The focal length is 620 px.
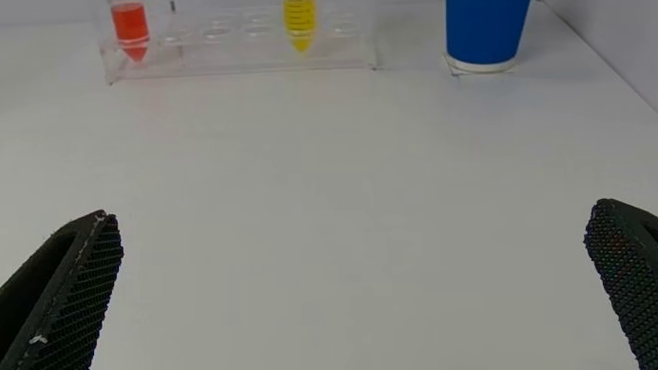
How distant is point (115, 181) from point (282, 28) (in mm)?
213

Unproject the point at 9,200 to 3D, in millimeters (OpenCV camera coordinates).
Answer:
(-210, 10, 398)

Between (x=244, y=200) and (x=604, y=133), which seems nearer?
(x=244, y=200)

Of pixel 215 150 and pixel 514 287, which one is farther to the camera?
pixel 215 150

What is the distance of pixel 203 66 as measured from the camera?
1.827 ft

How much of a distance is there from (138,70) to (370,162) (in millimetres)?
249

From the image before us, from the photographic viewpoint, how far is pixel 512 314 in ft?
0.988

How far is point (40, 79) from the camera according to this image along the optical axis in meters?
0.563

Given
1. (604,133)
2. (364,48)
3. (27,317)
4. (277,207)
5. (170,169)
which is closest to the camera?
(27,317)

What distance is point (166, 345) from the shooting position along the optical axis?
28.7cm

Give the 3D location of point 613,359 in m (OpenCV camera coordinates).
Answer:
(0.128, 0.078, 0.275)

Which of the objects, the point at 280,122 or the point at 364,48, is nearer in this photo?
the point at 280,122

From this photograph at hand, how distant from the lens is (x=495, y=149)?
433mm

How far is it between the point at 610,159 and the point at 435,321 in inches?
7.92

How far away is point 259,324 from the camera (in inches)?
11.72

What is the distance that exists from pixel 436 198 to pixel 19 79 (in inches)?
15.93

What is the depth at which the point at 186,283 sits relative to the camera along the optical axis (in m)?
0.323

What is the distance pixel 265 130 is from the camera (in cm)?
46.5

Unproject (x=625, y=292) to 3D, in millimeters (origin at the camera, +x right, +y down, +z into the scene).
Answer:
(52, 19, 109)

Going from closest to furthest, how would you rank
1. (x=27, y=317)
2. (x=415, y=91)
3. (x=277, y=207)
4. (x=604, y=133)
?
1. (x=27, y=317)
2. (x=277, y=207)
3. (x=604, y=133)
4. (x=415, y=91)

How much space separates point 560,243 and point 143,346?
230mm

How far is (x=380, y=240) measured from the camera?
35.2 cm

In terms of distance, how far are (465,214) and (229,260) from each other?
0.142 meters
